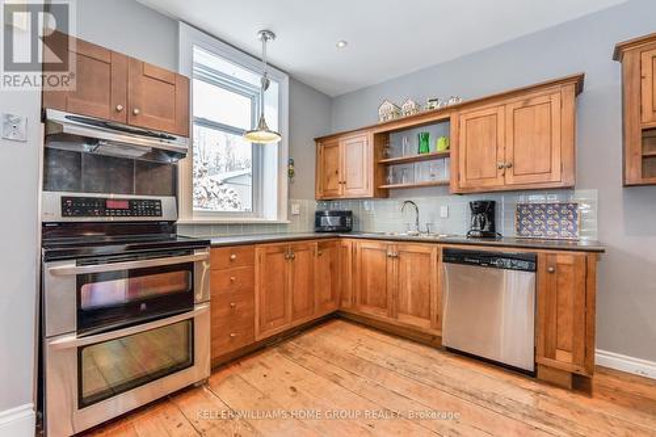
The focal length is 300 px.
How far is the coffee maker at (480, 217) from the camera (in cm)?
270.3
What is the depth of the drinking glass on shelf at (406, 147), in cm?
338.3
